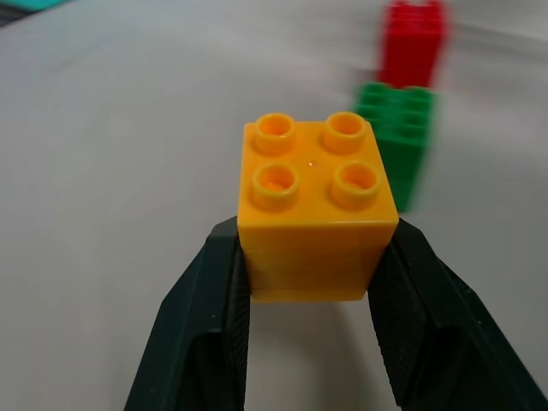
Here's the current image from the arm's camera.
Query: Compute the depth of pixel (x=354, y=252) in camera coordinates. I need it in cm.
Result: about 7.5 cm
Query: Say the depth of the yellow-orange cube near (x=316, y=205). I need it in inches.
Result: about 2.8 in
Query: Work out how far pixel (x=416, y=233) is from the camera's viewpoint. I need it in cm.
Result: about 7.5 cm
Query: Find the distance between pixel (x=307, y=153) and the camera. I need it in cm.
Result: about 8.2 cm
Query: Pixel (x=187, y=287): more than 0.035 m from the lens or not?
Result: yes
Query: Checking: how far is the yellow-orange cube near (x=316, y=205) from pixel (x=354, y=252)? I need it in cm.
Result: about 1.4 cm
